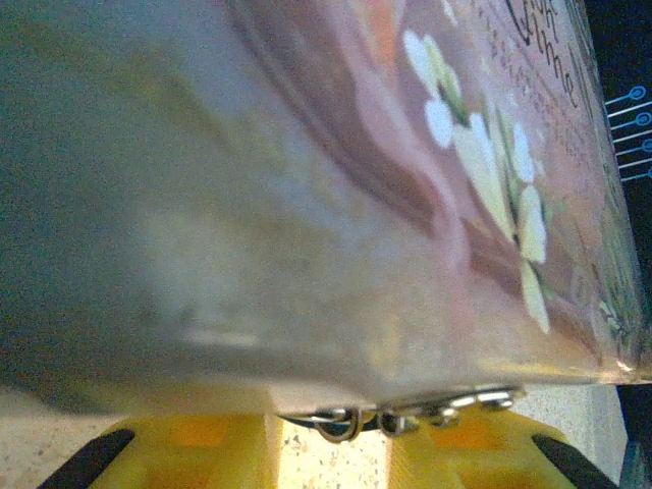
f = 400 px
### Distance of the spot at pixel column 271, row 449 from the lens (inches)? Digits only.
3.0

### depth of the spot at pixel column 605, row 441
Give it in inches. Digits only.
16.6

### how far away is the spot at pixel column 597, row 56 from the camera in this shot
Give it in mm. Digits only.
558

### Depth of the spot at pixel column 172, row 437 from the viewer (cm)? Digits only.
6.4

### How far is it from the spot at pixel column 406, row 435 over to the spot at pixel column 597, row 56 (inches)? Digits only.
27.0

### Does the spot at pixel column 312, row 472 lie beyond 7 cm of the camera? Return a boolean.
True

